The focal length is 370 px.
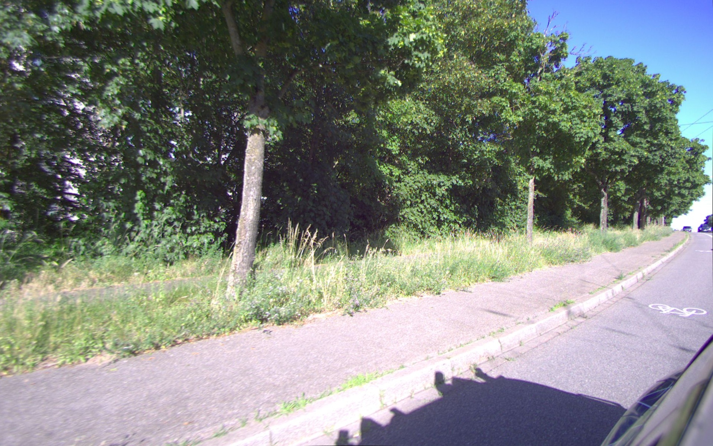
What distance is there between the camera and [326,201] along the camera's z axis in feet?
36.9

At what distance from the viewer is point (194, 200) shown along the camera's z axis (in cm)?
959

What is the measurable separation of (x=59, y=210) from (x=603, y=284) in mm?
24618

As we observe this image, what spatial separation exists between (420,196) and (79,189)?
15.7 meters

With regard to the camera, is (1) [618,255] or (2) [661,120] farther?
(2) [661,120]

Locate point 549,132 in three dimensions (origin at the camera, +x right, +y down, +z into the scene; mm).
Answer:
(6660, -2805, 12437)

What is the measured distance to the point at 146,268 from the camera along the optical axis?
729 cm

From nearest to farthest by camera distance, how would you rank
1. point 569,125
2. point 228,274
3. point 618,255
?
point 228,274 → point 569,125 → point 618,255

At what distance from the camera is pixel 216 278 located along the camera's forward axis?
566 cm

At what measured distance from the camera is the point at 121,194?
28.7ft

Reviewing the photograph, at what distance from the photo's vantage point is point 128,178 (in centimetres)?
785

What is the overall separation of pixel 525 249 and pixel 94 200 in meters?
11.7

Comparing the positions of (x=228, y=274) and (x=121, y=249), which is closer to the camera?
(x=228, y=274)

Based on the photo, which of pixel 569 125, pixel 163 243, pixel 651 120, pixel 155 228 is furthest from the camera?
pixel 651 120

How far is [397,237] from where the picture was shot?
15099mm

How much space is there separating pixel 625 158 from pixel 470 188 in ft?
30.5

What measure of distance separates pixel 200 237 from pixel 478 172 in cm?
1437

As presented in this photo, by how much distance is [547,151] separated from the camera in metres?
13.0

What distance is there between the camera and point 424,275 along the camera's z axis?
696 centimetres

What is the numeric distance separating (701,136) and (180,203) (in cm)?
3895

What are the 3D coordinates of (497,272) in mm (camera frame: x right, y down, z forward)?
(3234, 1150, 8163)

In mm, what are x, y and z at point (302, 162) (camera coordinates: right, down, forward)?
(-1549, -1684, 11482)

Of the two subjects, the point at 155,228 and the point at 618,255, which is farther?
the point at 618,255
